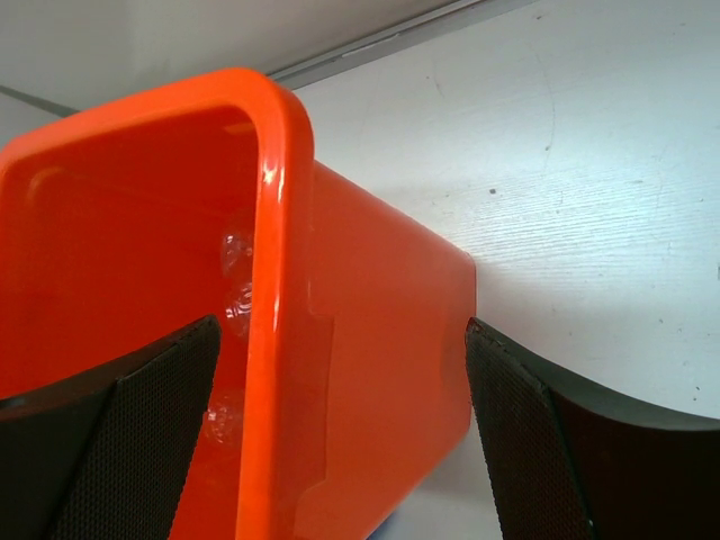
Operator: Guess how far the spot at pixel (x=519, y=408) is from the lens. Roughly is fine. Reply in plain English.
Robot: The distance from the camera to the spot at pixel (x=519, y=408) comes out to 10 cm.
Operator: Along the viewing direction, how far away is the spot at pixel (x=146, y=489)? Roughly is fine. Reply in plain English.
Robot: The spot at pixel (x=146, y=489) lies at roughly 10 cm from the camera.
Operator: distance from the spot at pixel (x=695, y=159) to the spot at pixel (x=374, y=186)? Roughly is fine. Reply in plain English.
Robot: The vector from the spot at pixel (x=695, y=159) to the spot at pixel (x=374, y=186) has a length of 35 cm.
Operator: Does the spot at pixel (x=510, y=199) fall at a range of less than 94 cm from the camera? Yes or no?
Robot: yes
Operator: Determine whether the spot at pixel (x=394, y=330) is positioned at a distance of less than 20 cm from the camera. Yes or no?
Robot: no
Operator: Can you see whether the spot at pixel (x=339, y=489) or the spot at pixel (x=374, y=186) is farther from the camera? Reply in plain English.
Robot: Of the pair the spot at pixel (x=339, y=489) and the spot at pixel (x=374, y=186), the one farther out is the spot at pixel (x=374, y=186).
Operator: Estimate the camera's range to the spot at pixel (x=695, y=159). Roughly is fine. Reply in plain English.
Robot: From where the picture was taken, the spot at pixel (x=695, y=159) is about 42 cm away.
Operator: So how far is the spot at pixel (x=339, y=489) from the spot at pixel (x=394, y=330)? Roughly is fine. Reply in plain English.
Robot: The distance separating the spot at pixel (x=339, y=489) and the spot at pixel (x=394, y=330) is roughly 11 cm.
